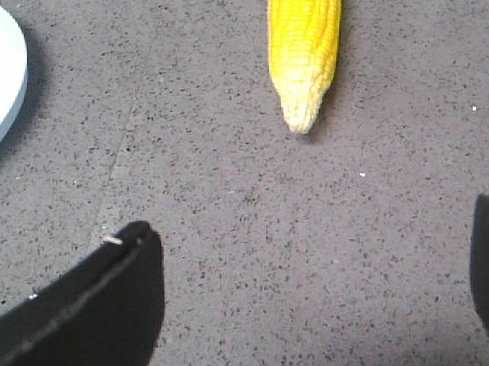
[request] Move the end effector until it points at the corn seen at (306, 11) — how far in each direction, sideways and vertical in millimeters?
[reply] left: 7, then up: 13
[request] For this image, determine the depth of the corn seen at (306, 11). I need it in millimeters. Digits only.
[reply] 330
